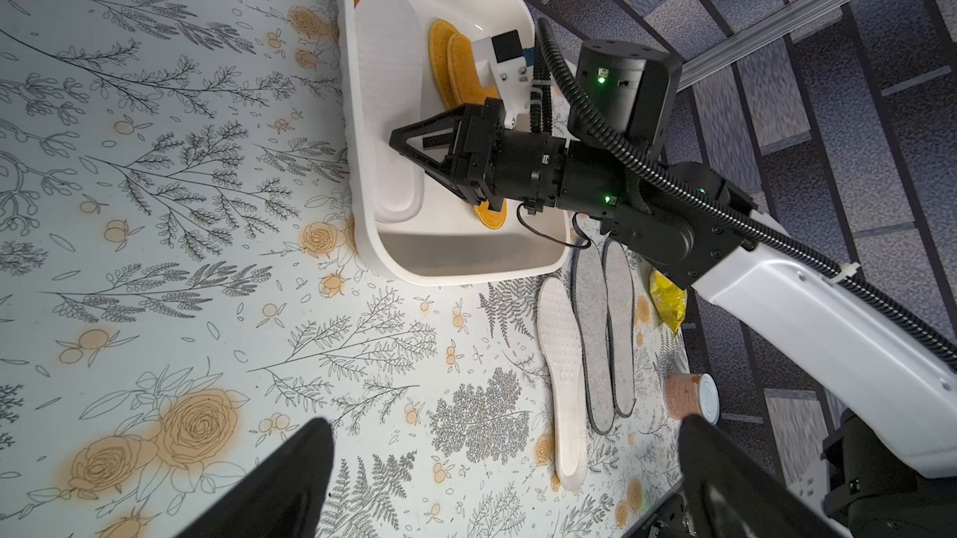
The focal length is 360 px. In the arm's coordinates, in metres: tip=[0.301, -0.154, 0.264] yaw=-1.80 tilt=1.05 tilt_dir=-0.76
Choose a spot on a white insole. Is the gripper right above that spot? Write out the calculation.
White insole: at (390, 97)
Going straight down, the gripper lands at: (285, 399)
Gap right in the image ≈ 0.031 m
Gap up in the image ≈ 0.252 m
Image right, in the arm's axes = (cos(yaw), sin(yaw)) = (cos(-1.80), sin(-1.80)) = (-0.227, -0.974)
Image up, in the arm's axes = (-sin(yaw), cos(yaw)) = (0.974, -0.227)
Move = gap right × image right + gap up × image up = 0.031 × (-0.227, -0.974) + 0.252 × (0.974, -0.227) = (0.238, -0.087) m
Target = tip + move = (0.301, -0.154) + (0.238, -0.087) = (0.539, -0.241) m
Length of the move = √(0.238² + (-0.087)²) = 0.253 m
Lined up (within 0.02 m)? 0.253 ≥ 0.02, so no
